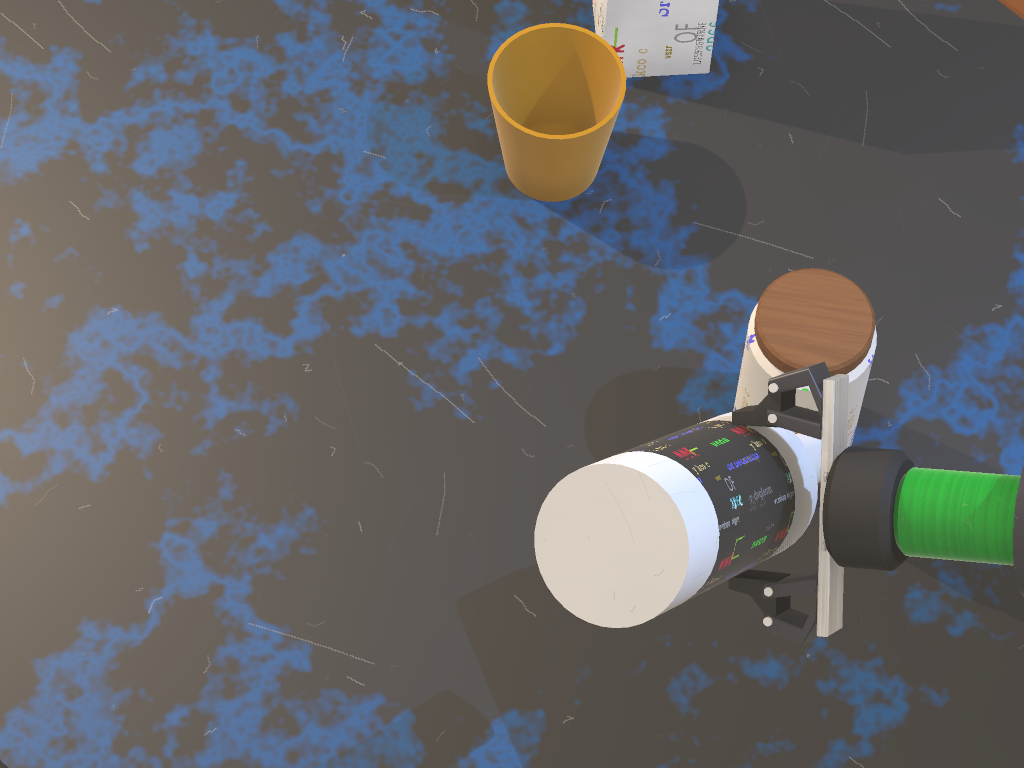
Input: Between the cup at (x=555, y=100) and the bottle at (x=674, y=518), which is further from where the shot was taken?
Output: The cup.
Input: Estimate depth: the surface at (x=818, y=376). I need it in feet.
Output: 5.3ft.
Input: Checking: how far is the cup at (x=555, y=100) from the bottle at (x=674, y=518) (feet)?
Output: 2.3ft.
